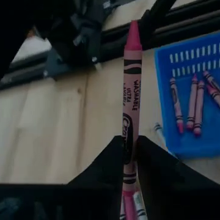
Operator: Quick one: lateral offset from the jaws to the pinkish-red crayon near x=130, y=80 (centimeters)? Positive means right.
Robot: -0.2
Operator: How much up-down offset separates the pinkish-red crayon near x=130, y=80 from the TCP's approach line in the tool frame (centimeters)? Use signs: + is up.
Robot: +3.8
